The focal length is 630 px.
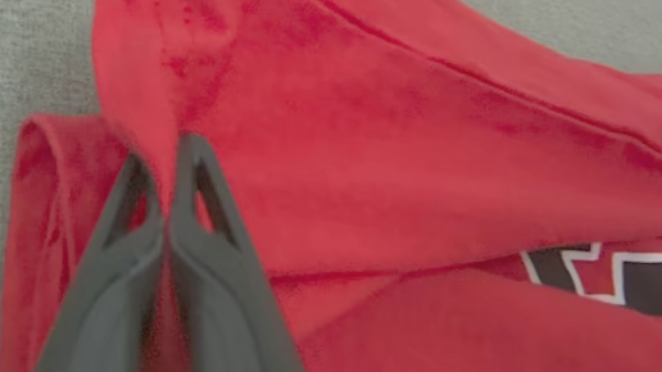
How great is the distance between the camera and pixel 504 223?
0.171m

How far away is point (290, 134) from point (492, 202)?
56 millimetres

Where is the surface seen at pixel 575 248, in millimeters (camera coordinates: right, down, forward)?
(65, 16, 202)

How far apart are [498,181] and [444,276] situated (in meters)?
0.029

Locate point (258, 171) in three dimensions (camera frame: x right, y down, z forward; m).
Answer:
(-0.015, -0.003, 0.134)

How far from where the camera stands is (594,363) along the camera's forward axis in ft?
0.559

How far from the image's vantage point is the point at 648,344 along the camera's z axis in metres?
0.182

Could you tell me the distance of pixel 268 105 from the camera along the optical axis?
13.5 centimetres

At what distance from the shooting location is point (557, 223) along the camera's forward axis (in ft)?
0.605

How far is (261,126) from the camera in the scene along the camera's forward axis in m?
0.136

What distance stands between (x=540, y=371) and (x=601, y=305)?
32 millimetres

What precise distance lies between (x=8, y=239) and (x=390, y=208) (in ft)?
0.269

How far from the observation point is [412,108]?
15.7 cm

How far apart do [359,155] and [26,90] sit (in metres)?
0.076

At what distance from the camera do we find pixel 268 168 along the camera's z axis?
0.443ft

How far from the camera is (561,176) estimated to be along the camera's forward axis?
19.0cm

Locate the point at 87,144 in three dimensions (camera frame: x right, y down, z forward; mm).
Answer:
(-44, -7, 111)
